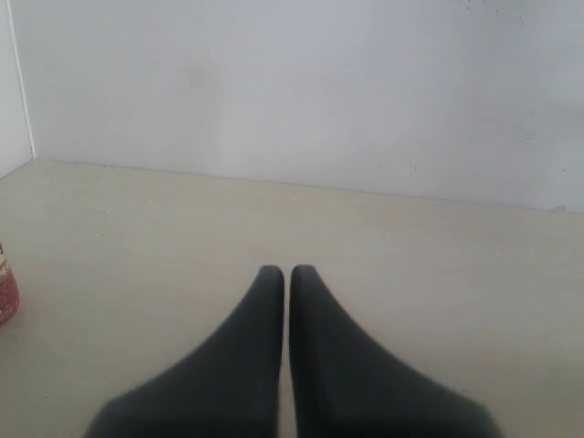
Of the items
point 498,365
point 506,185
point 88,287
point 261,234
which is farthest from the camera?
point 506,185

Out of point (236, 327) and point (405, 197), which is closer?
point (236, 327)

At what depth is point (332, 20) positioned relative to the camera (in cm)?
58.6

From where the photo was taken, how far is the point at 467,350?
0.405 m

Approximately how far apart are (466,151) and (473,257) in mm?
186

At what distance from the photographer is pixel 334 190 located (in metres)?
0.711

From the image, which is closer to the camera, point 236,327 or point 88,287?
point 236,327

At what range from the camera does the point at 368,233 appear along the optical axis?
589 mm

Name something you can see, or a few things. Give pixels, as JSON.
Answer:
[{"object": "red-labelled milk tea bottle", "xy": [6, 294]}]

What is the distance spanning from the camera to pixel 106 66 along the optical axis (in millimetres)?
662

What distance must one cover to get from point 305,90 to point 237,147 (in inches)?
5.50

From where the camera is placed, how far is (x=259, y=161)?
0.710 m

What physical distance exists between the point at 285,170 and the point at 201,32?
235mm

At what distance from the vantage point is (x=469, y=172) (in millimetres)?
679

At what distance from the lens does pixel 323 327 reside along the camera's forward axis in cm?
8.6

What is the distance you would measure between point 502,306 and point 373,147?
0.298 metres

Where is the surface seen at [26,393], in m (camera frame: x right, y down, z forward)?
(-0.200, 0.148, 0.344)

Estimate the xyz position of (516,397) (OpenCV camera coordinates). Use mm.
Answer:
(180, 158, 361)
